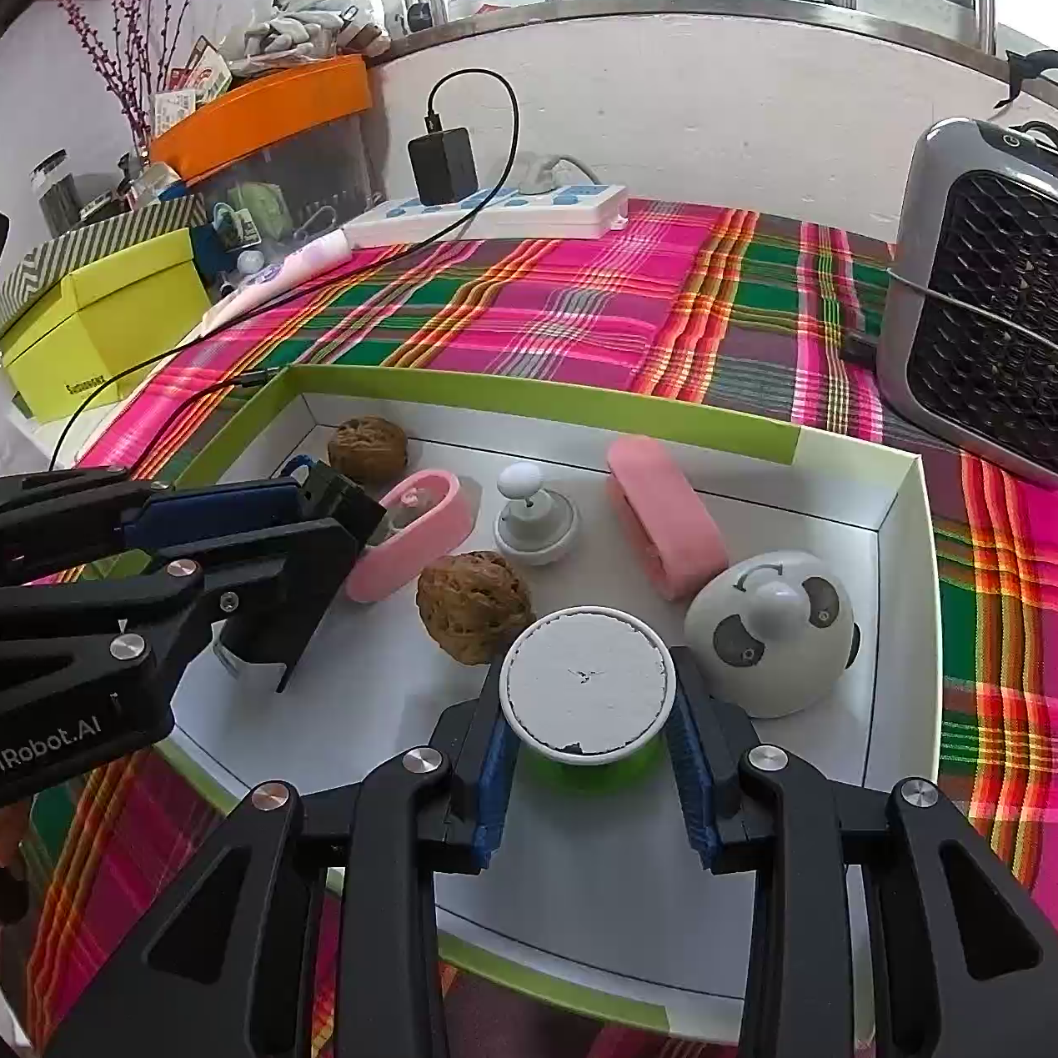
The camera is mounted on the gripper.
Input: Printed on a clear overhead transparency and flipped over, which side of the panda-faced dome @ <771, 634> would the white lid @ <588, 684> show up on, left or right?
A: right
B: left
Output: A
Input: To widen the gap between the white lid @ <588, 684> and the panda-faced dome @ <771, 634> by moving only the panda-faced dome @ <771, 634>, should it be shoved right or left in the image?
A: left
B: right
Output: B
